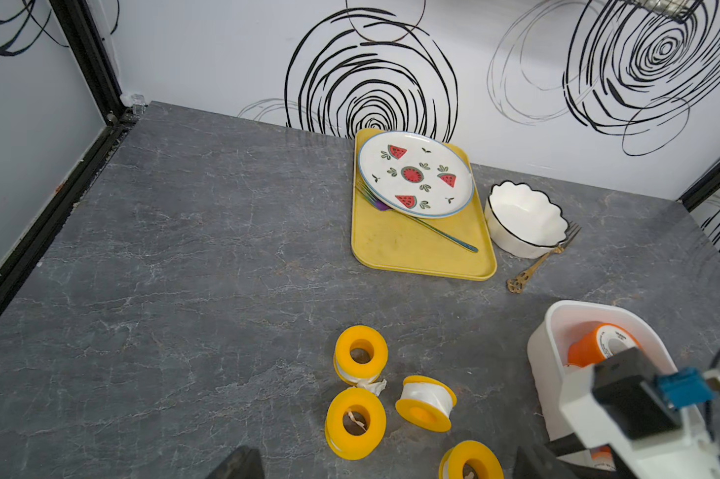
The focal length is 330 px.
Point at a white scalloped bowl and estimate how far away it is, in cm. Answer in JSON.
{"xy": [526, 222], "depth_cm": 57.7}
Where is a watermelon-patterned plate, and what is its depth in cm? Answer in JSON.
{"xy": [417, 176], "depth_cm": 57.7}
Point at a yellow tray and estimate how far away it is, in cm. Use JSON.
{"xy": [391, 244], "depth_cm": 48.6}
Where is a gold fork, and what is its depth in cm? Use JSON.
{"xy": [516, 283], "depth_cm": 50.0}
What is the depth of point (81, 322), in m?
0.337
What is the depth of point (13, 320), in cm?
32.4
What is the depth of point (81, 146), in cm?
51.0
